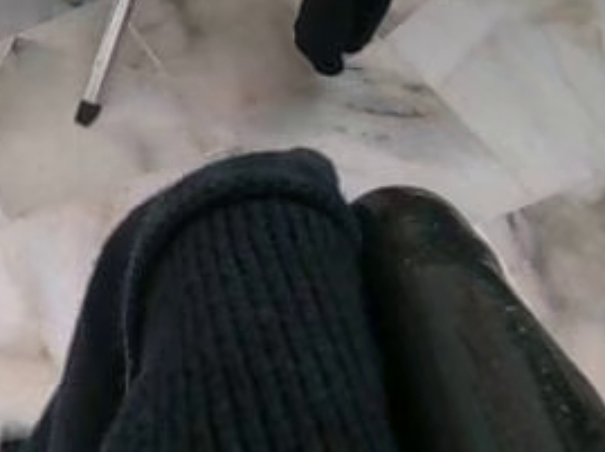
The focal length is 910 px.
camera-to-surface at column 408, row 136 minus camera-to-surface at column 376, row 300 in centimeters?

124.3 cm

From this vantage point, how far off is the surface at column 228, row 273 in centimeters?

7.0 cm

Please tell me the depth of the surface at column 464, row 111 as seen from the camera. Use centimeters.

137.4 cm

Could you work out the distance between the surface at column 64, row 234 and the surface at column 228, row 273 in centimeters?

108.2 cm

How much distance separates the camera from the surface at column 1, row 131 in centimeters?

119.6 cm

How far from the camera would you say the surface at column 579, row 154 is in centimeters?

135.7 cm

